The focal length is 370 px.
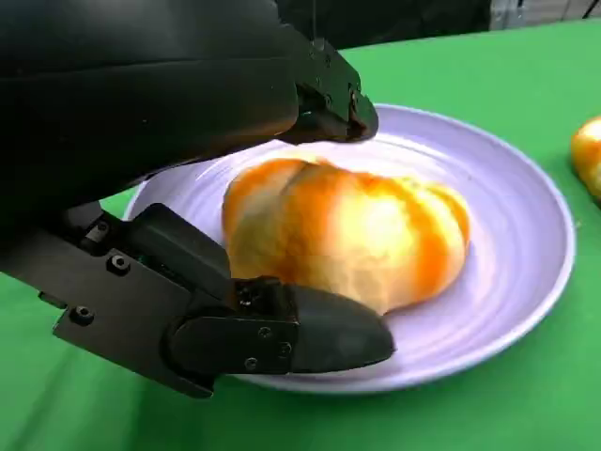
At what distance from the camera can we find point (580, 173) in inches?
7.74

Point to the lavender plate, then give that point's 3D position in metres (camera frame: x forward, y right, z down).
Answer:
[526, 244], at (0.158, 0.095, 0.008)

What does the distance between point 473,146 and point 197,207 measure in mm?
154

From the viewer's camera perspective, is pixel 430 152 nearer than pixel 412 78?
Yes

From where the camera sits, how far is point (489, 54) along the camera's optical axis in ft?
1.238

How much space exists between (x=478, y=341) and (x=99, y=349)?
11.6 centimetres

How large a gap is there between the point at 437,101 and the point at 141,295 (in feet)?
0.939

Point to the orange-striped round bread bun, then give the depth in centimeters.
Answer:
[348,235], 13.3 centimeters

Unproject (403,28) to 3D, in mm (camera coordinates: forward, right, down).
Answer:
(759, 202, -412)

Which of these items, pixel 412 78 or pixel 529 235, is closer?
pixel 529 235

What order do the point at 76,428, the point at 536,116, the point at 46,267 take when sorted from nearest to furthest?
1. the point at 46,267
2. the point at 76,428
3. the point at 536,116

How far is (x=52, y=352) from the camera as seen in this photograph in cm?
15.1

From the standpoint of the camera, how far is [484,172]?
19.4 centimetres

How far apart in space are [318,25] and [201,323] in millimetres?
796

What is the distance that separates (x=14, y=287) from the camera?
0.184m

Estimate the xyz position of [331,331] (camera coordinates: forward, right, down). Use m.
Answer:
(0.097, 0.007, 0.027)

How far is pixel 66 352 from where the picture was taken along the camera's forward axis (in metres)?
0.151

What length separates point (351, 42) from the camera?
2.539 ft

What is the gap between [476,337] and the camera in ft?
0.431
